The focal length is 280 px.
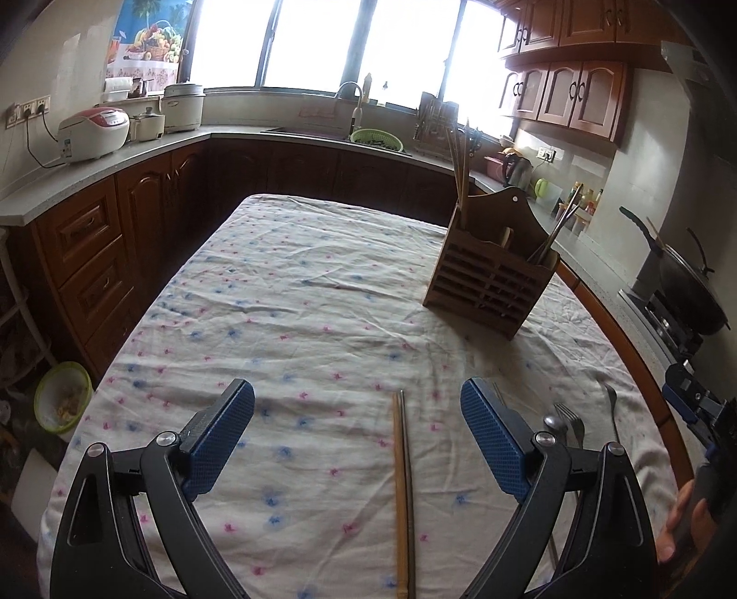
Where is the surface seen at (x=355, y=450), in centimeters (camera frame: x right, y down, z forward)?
(0.1, 11.7, 20.4)

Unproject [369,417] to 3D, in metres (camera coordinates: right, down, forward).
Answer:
(0.013, 0.099, 0.231)

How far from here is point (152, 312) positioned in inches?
10.43

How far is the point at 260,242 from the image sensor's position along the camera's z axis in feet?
1.403

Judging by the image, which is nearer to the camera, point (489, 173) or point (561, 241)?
point (561, 241)

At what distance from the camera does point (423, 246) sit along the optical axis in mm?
533

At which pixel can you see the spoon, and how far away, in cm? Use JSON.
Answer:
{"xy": [552, 424], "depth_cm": 24.5}

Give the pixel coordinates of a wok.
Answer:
(686,285)

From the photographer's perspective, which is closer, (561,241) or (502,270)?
(502,270)

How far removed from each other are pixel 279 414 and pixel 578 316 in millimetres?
585

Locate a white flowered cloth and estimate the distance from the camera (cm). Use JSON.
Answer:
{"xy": [299, 300], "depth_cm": 33.4}

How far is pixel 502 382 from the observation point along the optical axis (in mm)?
291

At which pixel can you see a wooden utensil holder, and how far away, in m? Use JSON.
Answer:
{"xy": [490, 280], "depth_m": 0.329}

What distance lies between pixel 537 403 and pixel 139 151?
1.372 metres

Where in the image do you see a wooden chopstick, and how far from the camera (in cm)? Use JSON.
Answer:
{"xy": [400, 498], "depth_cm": 17.6}

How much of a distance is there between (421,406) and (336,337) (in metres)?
0.113

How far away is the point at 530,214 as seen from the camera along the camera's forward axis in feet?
1.053

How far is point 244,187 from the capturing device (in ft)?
4.521

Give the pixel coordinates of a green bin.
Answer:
(62, 396)

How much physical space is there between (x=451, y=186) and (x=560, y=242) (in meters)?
0.766

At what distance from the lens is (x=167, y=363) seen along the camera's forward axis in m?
0.222

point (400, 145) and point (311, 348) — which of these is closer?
point (311, 348)

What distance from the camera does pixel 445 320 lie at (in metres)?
0.362
